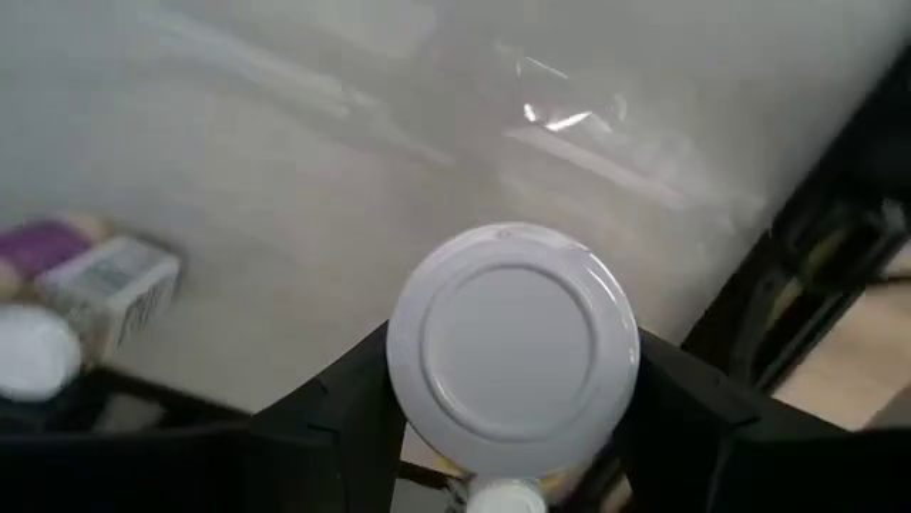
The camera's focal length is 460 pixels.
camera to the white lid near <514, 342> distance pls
83 mm.
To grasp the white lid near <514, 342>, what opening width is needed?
45 mm.
